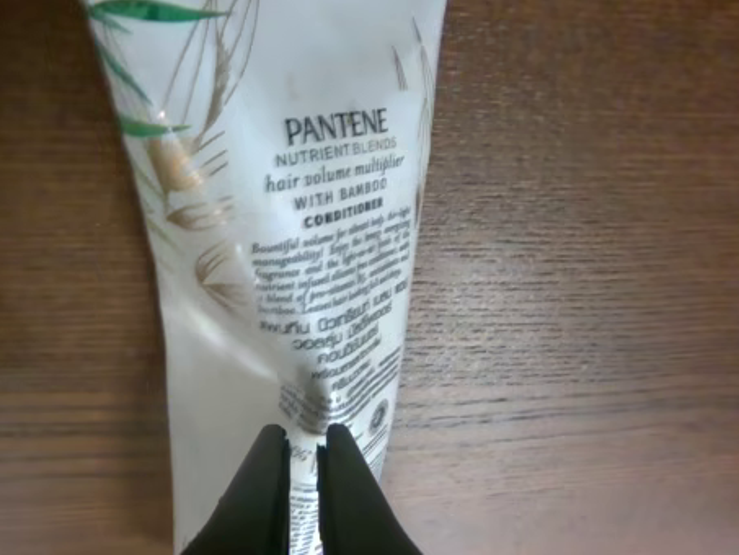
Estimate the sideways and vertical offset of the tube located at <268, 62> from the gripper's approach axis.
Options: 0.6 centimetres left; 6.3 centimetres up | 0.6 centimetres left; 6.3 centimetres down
0.6 centimetres left; 6.3 centimetres up
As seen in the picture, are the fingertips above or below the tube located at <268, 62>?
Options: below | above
below
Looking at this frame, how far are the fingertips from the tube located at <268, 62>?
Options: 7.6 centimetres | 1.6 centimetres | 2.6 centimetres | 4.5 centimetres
7.6 centimetres
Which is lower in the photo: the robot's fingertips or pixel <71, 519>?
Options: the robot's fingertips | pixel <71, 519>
pixel <71, 519>
